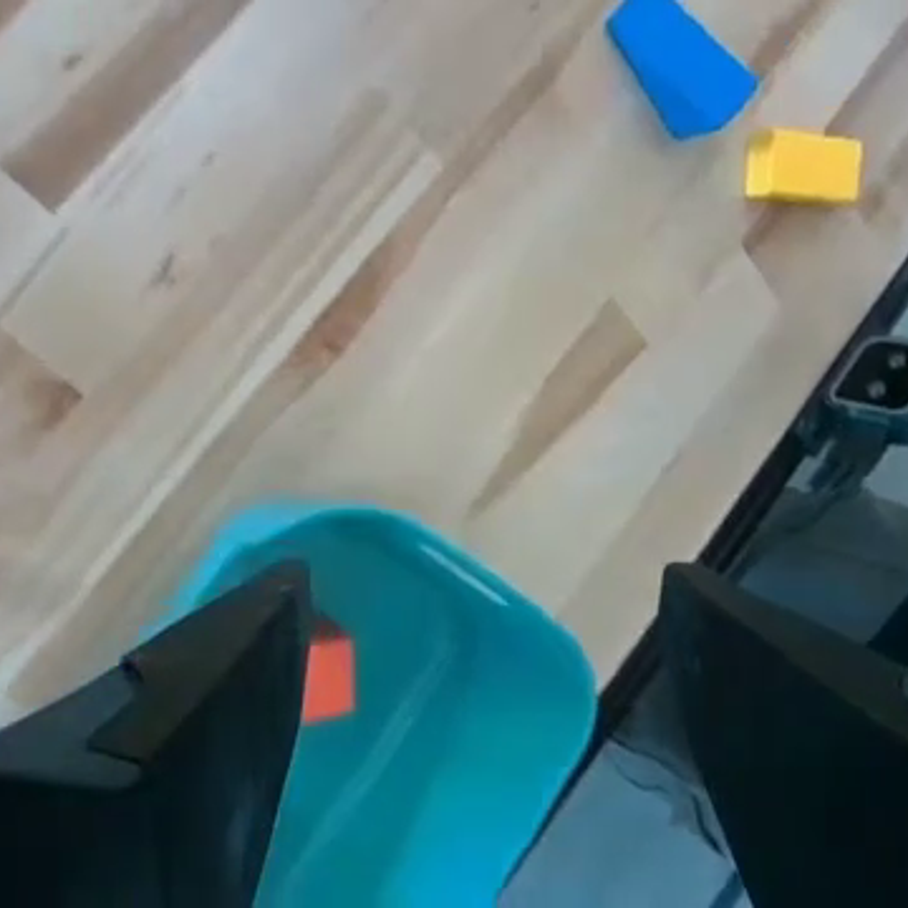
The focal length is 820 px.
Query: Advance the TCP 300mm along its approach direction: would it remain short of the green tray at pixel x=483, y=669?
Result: no
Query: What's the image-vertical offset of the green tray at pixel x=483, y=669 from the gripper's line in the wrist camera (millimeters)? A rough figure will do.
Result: down: 141
